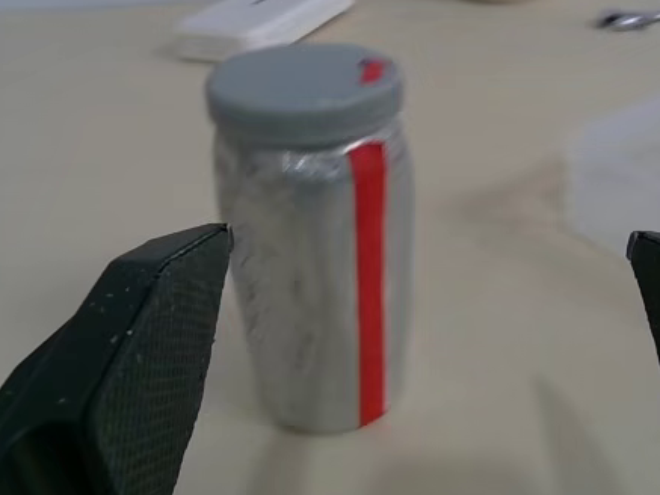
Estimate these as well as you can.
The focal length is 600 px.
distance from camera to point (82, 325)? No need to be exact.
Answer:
7 centimeters
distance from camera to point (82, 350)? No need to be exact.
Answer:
7 centimeters
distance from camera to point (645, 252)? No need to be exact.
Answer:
9 centimeters
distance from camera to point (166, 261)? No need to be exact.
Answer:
8 centimeters
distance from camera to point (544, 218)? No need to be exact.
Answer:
27 centimeters
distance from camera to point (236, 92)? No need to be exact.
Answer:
14 centimeters
